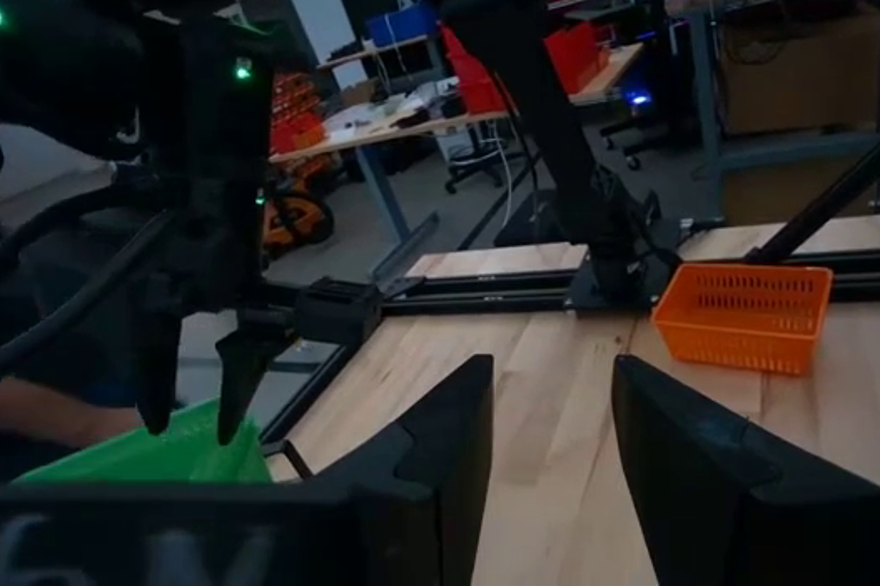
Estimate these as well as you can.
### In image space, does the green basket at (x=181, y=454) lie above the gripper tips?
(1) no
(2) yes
1

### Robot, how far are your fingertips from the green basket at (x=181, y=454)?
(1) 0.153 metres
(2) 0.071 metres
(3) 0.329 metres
3

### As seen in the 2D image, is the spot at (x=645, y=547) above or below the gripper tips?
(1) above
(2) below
2

